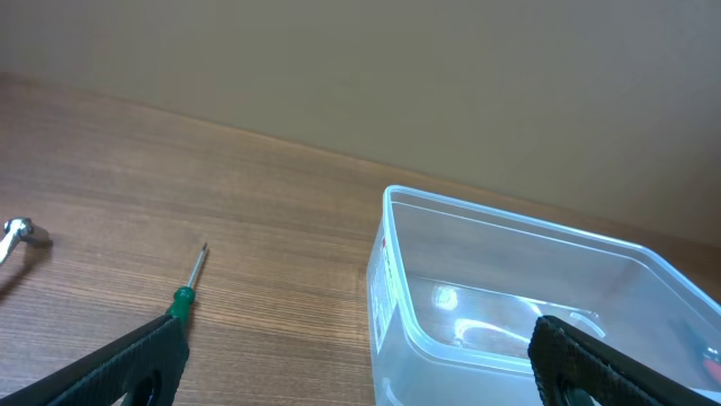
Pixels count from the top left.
the point at 196,97 depth estimate: 22 inches.
the point at 479,276 depth (from camera): 15 inches.
distance from the point at 479,276 to the point at 450,350: 8 inches.
